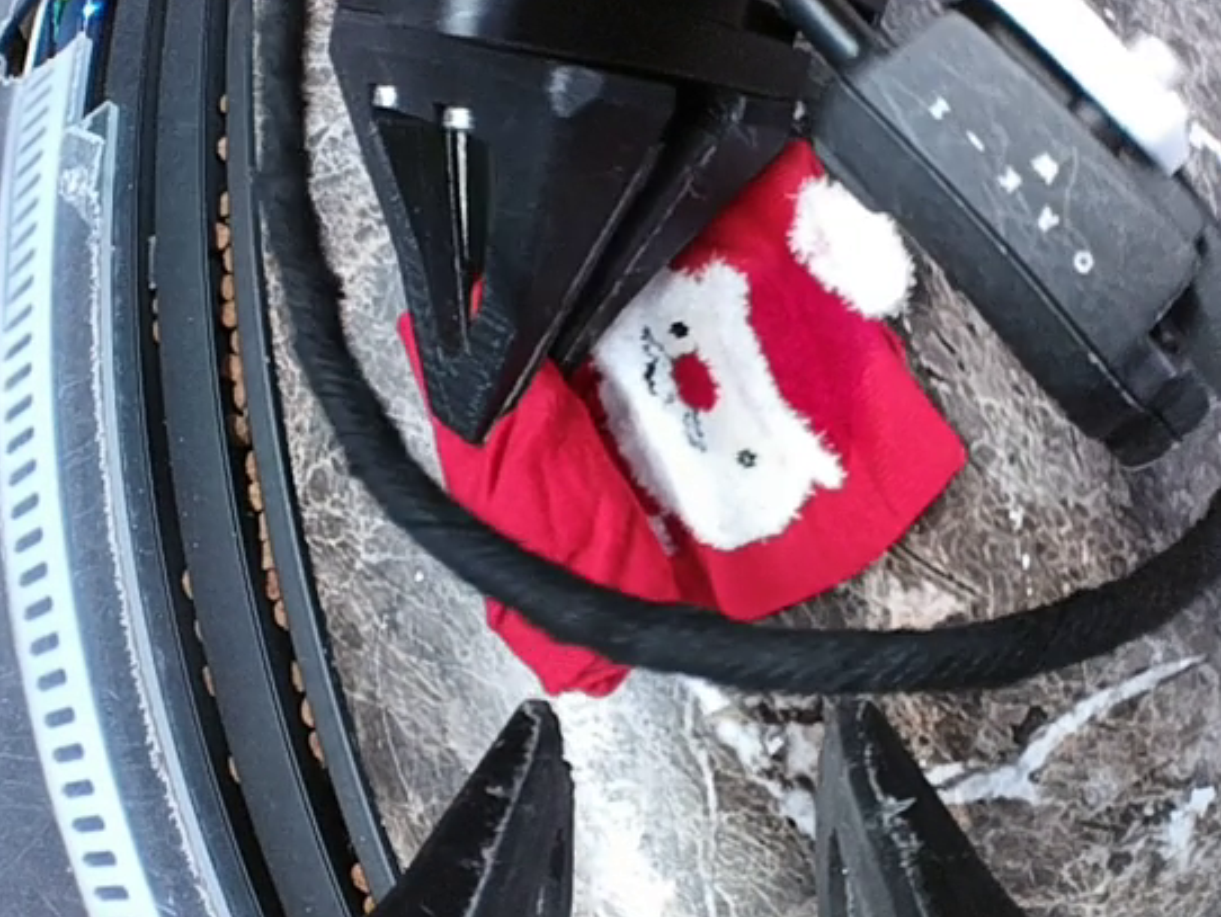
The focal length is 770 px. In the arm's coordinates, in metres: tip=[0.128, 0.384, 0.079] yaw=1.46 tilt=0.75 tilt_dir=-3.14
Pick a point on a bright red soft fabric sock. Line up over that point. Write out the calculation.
Bright red soft fabric sock: pixel (744, 447)
Where the gripper would land: (735, 673)
Offset right in the image ≈ 0.002 m
Offset up in the image ≈ 0.044 m
Image right, in the arm's axes = (cos(yaw), sin(yaw)) = (cos(1.46), sin(1.46)) = (0.111, 0.994)
Image up, in the arm's axes = (-sin(yaw), cos(yaw)) = (-0.994, 0.111)
Move = offset right * image right + offset up * image up = 0.002 * (0.111, 0.994) + 0.044 * (-0.994, 0.111) = (-0.044, 0.007) m
Target = tip + move = (0.128, 0.384) + (-0.044, 0.007) = (0.084, 0.391) m
Distance to move = sqrt((-0.044)^2 + 0.007^2) = 0.045 m
Lined up to begin with (within 0.02 m)? 0.045 >= 0.02, so no
